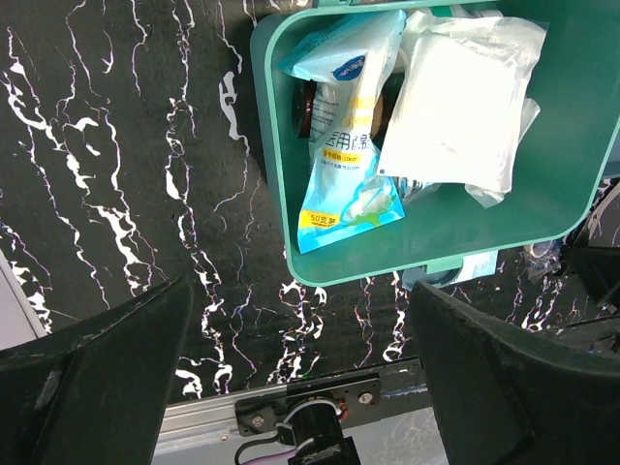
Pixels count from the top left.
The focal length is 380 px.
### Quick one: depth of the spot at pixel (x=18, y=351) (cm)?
7.6 centimetres.

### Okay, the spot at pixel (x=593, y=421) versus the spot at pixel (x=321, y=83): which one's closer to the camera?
The spot at pixel (x=593, y=421).

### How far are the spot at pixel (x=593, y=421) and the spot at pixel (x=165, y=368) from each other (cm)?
11.2 centimetres.

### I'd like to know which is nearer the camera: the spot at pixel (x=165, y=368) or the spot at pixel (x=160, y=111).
The spot at pixel (x=165, y=368).

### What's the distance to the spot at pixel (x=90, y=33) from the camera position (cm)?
25.4 centimetres.

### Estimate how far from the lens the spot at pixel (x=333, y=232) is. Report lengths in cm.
27.7 centimetres.

